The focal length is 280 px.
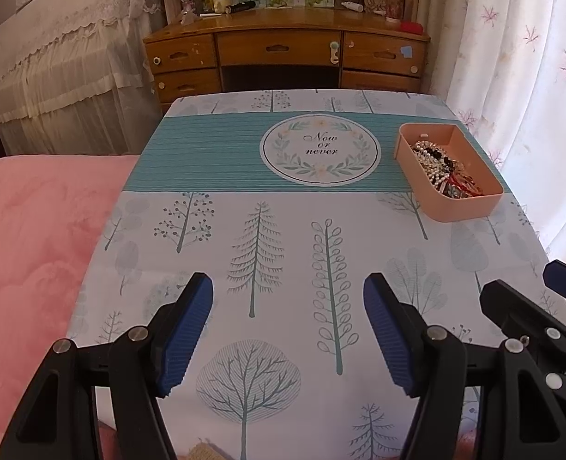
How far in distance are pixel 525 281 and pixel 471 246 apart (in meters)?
0.10

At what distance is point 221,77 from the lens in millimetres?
1056

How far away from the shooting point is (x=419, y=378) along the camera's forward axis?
6.5 centimetres

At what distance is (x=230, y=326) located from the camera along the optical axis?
28.6cm

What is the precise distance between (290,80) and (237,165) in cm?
79.7

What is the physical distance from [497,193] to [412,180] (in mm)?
141

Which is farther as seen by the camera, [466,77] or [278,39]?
[278,39]

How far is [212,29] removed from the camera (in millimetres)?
888

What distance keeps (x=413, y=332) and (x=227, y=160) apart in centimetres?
42.2

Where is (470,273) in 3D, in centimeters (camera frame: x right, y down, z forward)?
(23.4, 6.2, 29.9)

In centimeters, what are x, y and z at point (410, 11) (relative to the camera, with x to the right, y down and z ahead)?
(60.1, -100.3, 93.5)

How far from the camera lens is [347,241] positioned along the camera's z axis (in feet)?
1.13

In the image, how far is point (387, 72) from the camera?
3.087ft

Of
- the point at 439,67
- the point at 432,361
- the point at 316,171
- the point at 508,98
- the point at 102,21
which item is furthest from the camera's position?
the point at 102,21

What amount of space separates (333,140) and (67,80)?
1.39m

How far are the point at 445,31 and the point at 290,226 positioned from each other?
904 millimetres

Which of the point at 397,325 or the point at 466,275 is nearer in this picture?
the point at 397,325

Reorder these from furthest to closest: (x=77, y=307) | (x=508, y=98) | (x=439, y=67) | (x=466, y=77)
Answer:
1. (x=439, y=67)
2. (x=466, y=77)
3. (x=508, y=98)
4. (x=77, y=307)

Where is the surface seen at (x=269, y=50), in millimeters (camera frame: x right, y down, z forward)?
(-55, -692, 944)

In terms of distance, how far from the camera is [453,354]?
0.07m

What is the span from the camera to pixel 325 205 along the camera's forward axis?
38.1cm

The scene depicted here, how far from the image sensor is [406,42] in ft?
2.70
